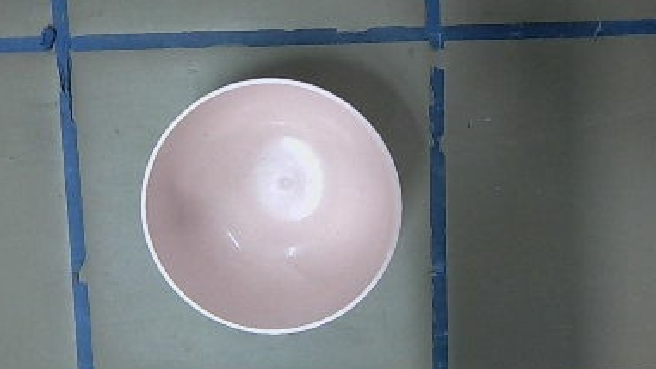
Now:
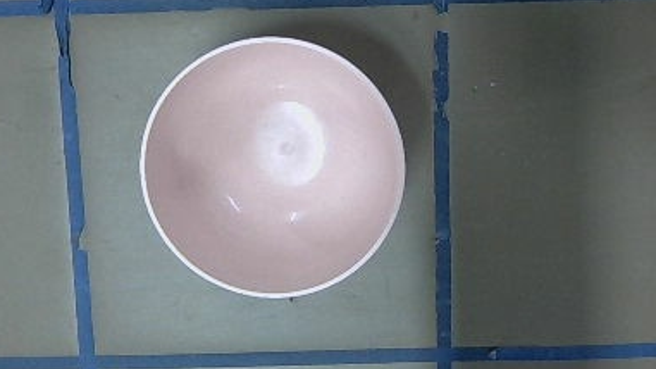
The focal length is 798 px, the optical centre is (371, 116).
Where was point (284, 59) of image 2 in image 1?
[283, 98]
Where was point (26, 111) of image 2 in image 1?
[27, 146]
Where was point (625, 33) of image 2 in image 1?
[618, 70]
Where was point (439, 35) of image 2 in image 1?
[436, 71]
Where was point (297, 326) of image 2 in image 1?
[295, 358]
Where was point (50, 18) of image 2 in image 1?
[52, 54]
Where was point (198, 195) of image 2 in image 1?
[198, 230]
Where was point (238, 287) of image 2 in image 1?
[237, 322]
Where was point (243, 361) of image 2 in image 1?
out of view
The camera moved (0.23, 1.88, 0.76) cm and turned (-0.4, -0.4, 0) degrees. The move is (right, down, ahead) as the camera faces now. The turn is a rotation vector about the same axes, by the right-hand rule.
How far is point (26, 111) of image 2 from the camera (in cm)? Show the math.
In image 1: (27, 146)
Lens distortion: small
Corrected for the turn = (27, 146) rotated by (0.4, 0.4, 0) degrees = (34, 140)
Shift in y = 140 - 111 = 29 px
Pixels from centre = 140 - 116 = 24 px
Depth = (focal length * move down - pixels from centre * move ahead) / shift = (798 * 1.88 - 24 * 0.76) / 29 = (1500.24 - 18.24) / 29 = 1482 / 29 = 51.1 cm
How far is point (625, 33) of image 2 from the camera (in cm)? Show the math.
In image 1: (618, 70)
Lens distortion: small
Corrected for the turn = (618, 70) rotated by (0.4, 0.4, 0) degrees = (624, 64)
Shift in y = 64 - 33 = 31 px
Pixels from centre = 64 - 116 = -52 px
Depth = (focal length * move down - pixels from centre * move ahead) / shift = (798 * 1.88 - (-52) * 0.76) / 31 = (1500.24 - (-39.52)) / 31 = 1539.76 / 31 = 49.7 cm
